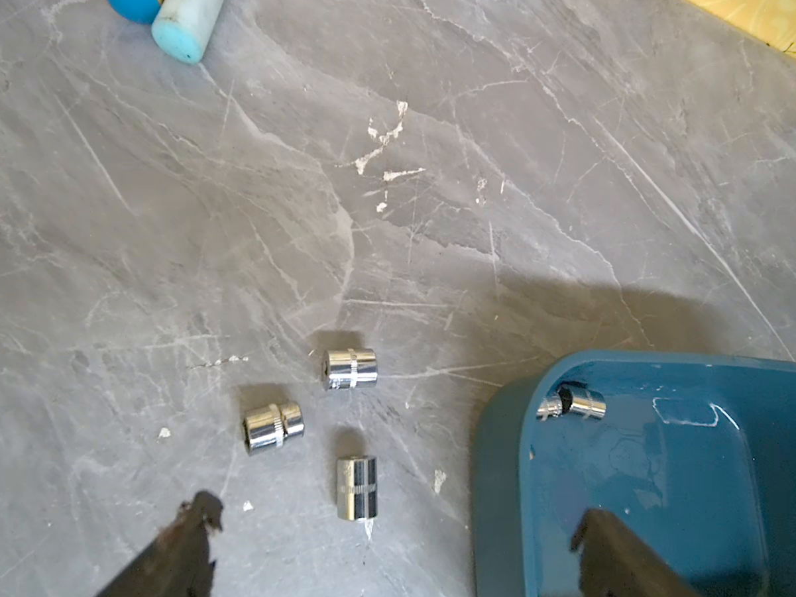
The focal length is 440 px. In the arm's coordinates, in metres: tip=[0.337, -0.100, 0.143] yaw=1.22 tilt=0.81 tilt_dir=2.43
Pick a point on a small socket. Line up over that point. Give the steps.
Small socket: at (274, 423)
Going straight down, the gripper lands at: (293, 470)
Gap right in the image ≈ -0.013 m
Gap up in the image ≈ 0.021 m
Image right, in the arm's axes = (cos(yaw), sin(yaw)) = (cos(1.22), sin(1.22)) = (0.344, 0.939)
Image up, in the arm's axes = (-sin(yaw), cos(yaw)) = (-0.939, 0.344)
Move = gap right × image right + gap up × image up = -0.013 × (0.344, 0.939) + 0.021 × (-0.939, 0.344) = (-0.024, -0.005) m
Goal = tip + move = (0.337, -0.100) + (-0.024, -0.005) = (0.313, -0.105) m
Distance to move = √((-0.024)² + (-0.005)²) = 0.025 m
Lined up already (within 0.02 m)? 0.025 ≥ 0.02, so no
